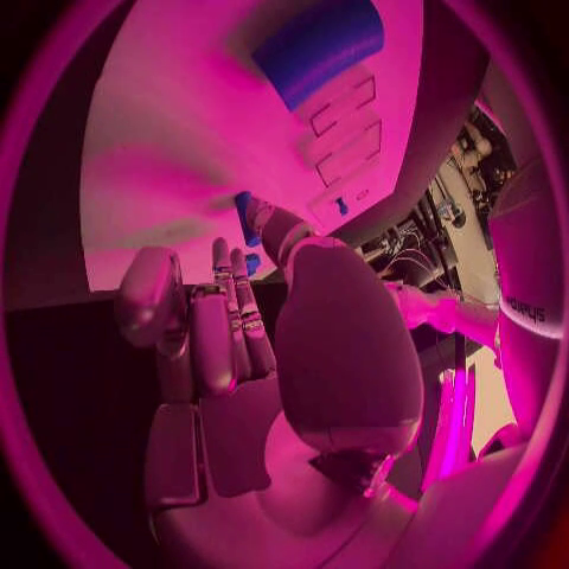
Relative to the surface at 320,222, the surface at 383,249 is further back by 129.4 centimeters.
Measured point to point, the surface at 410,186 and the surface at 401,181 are 7.8 centimeters apart.
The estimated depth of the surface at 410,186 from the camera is 28.4 centimeters.
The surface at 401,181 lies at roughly 24.8 centimeters from the camera.
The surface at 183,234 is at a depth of 14.9 centimeters.
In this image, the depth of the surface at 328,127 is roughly 9.6 centimeters.
